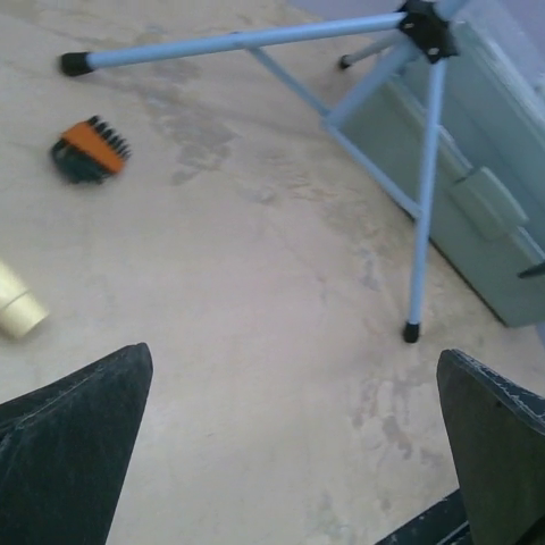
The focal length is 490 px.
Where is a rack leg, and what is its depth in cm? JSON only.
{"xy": [436, 78], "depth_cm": 45.4}
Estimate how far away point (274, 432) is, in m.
0.420
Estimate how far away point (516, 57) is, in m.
0.576
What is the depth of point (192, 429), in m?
0.376
